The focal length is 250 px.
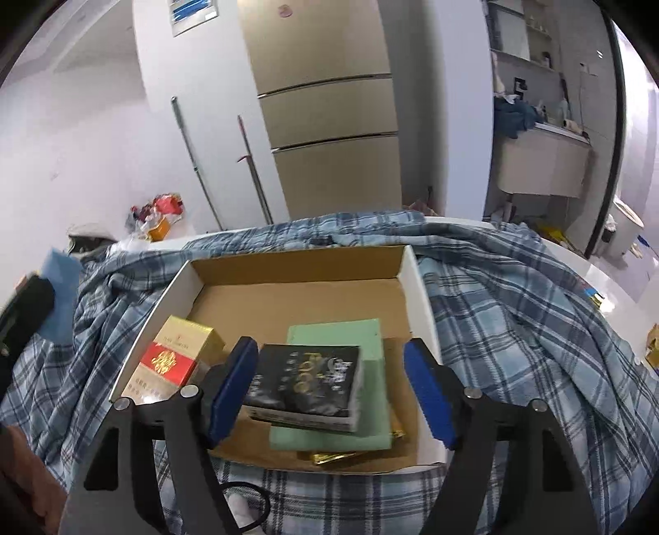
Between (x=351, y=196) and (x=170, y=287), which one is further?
(x=351, y=196)

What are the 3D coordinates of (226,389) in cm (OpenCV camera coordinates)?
(-3.5, 4.0, 7.6)

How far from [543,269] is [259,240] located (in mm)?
335

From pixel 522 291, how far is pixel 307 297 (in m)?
0.211

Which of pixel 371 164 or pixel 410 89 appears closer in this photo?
pixel 371 164

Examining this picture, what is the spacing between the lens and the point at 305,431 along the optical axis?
0.124 metres

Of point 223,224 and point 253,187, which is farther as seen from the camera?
point 223,224

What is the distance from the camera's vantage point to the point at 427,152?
1.230 meters

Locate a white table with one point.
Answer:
[610, 280]

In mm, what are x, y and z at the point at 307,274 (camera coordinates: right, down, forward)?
(-21, -1, 257)

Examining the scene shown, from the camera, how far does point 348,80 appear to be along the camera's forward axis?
0.746 metres

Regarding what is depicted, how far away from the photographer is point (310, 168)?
3.288 ft

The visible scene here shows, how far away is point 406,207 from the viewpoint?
4.589 feet

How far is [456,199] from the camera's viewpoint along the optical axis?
1124 millimetres

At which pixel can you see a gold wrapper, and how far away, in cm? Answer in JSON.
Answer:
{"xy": [334, 457], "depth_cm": 11.9}

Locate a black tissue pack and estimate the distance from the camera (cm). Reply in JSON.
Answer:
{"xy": [305, 383], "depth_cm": 12.7}

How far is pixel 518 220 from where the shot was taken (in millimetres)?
1511

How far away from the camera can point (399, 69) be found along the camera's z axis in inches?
40.33

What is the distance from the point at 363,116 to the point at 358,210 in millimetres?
429

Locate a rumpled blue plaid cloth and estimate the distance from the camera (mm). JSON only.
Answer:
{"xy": [515, 329], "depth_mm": 176}

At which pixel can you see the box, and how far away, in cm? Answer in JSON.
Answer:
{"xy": [420, 305], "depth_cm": 17.8}

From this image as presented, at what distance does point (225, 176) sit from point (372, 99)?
1.120 meters
